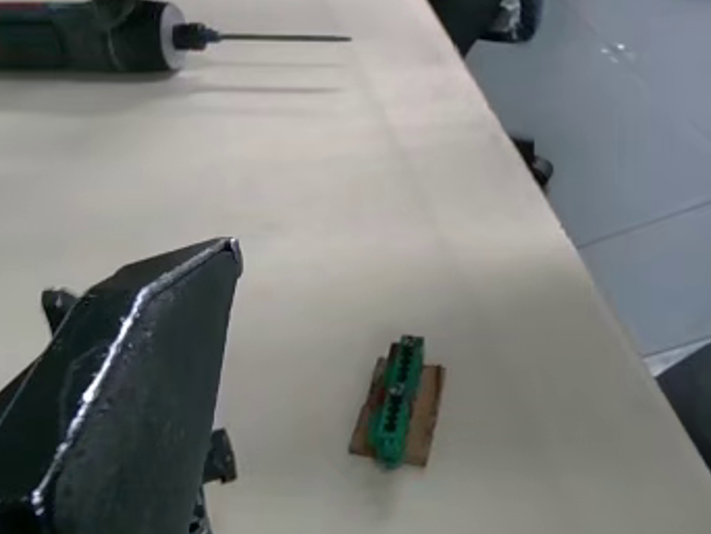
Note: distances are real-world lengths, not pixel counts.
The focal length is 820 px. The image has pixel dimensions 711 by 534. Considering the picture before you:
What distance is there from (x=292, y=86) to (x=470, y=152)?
0.365 ft

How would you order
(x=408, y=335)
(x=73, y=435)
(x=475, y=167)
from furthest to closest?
(x=475, y=167), (x=408, y=335), (x=73, y=435)

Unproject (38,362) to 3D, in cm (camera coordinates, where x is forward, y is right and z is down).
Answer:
(7.2, -2.6, 0.8)

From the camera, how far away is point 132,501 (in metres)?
0.07

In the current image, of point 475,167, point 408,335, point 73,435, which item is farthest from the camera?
point 475,167

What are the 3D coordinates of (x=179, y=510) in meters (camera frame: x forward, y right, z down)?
(0.084, -0.017, 0.024)

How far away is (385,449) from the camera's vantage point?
27.6 centimetres

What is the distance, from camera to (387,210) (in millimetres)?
369

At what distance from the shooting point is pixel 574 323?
314 mm

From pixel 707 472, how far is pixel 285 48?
32.1 cm

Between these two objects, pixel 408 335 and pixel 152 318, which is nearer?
pixel 152 318

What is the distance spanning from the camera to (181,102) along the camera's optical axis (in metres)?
0.44

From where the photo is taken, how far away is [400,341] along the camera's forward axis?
300mm

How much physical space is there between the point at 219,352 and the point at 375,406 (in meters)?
0.20

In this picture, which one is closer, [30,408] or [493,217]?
[30,408]

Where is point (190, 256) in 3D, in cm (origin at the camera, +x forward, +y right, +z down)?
(9.6, -1.9, -0.1)

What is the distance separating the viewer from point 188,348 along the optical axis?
0.09 m

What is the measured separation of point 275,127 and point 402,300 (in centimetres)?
13.3

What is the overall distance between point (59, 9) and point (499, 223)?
0.26 metres

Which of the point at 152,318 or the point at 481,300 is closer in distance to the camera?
the point at 152,318

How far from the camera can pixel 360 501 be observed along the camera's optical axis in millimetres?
277

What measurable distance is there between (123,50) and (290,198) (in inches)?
5.11

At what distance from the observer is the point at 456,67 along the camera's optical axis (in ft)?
1.45
